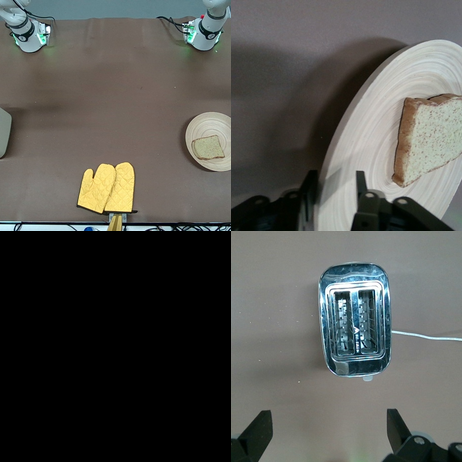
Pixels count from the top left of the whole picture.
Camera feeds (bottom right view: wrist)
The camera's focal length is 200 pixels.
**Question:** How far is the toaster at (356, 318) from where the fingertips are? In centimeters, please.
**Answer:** About 28.1 cm

